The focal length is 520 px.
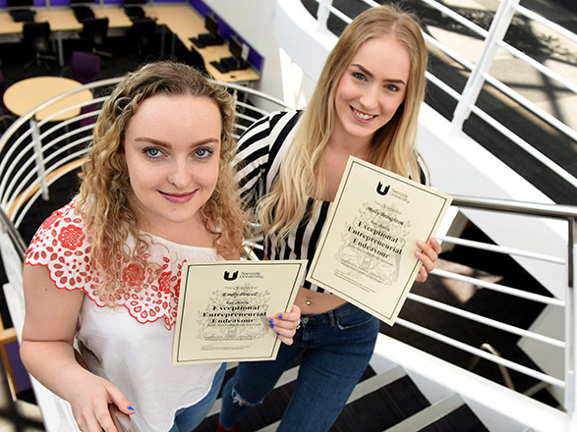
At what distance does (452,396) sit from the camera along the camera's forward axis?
255 cm

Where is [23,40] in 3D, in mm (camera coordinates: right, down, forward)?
(-4130, -2729, 8068)

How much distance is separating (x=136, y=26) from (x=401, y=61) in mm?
8228

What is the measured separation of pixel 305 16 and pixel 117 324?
3368 millimetres

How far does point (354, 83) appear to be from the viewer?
155 centimetres

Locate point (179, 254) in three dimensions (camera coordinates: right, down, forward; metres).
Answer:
(-0.28, 0.10, 1.32)

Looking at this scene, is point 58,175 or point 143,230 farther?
point 58,175

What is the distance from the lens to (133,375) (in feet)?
4.24

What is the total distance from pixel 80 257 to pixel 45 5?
9201mm

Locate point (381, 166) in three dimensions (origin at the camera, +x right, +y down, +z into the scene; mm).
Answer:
(304, -162, 1718)

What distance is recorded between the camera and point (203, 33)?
8.59 m

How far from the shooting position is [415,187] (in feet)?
4.87

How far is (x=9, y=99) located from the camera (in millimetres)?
6198

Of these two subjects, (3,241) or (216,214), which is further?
(3,241)

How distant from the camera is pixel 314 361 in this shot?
183cm

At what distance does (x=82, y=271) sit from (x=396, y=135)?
1.03 m

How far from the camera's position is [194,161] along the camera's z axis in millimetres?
1146

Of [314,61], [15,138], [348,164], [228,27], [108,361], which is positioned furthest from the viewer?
[228,27]

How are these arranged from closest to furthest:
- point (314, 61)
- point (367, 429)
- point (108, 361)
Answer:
point (108, 361), point (367, 429), point (314, 61)

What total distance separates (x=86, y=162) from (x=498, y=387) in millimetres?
2157

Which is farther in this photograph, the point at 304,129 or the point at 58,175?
the point at 58,175

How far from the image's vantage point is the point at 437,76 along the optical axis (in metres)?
3.89

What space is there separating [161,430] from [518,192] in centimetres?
218
